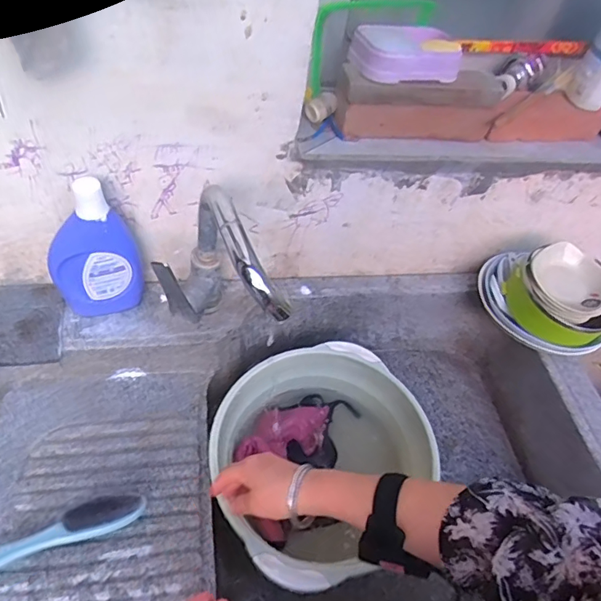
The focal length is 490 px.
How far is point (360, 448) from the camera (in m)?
0.626
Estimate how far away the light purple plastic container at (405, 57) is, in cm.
57.5
